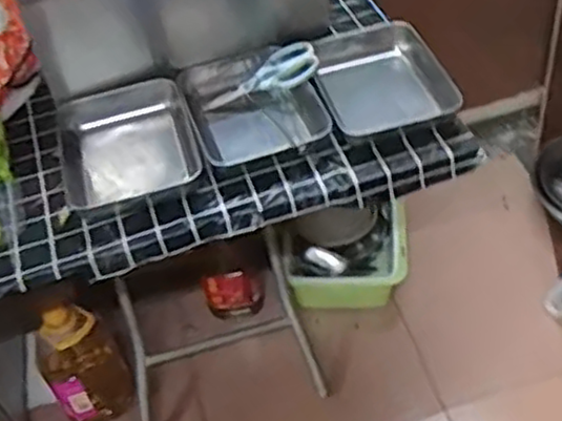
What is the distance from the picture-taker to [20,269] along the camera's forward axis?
3.502 feet

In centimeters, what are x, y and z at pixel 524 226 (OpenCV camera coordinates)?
(60.6, 3.9, 184.9)

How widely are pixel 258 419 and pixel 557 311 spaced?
27.37 inches

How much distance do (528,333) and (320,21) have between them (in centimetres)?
88.5

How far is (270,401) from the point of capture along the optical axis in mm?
1661

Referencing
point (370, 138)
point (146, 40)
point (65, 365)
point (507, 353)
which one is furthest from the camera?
point (507, 353)

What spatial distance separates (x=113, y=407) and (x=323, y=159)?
839 millimetres

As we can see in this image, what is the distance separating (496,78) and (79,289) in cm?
115.8

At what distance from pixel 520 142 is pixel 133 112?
129.2cm

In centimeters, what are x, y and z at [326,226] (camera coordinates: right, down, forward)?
(10.4, 3.6, 171.1)

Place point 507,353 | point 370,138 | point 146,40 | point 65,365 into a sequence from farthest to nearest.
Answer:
1. point 507,353
2. point 65,365
3. point 146,40
4. point 370,138

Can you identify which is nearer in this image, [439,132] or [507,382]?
[439,132]

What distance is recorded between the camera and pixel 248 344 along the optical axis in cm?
167.9

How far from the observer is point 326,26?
4.380ft

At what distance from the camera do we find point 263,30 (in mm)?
1316

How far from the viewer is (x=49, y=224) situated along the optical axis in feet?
3.696

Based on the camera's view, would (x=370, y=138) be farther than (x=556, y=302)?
No

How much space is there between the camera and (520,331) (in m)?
1.722

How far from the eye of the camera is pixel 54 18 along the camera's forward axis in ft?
3.827

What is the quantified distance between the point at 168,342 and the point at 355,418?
0.487 meters

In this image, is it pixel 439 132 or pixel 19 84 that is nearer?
pixel 439 132

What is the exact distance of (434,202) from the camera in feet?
6.243

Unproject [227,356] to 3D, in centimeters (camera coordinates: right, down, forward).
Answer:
(-11.7, 32.2, 167.8)
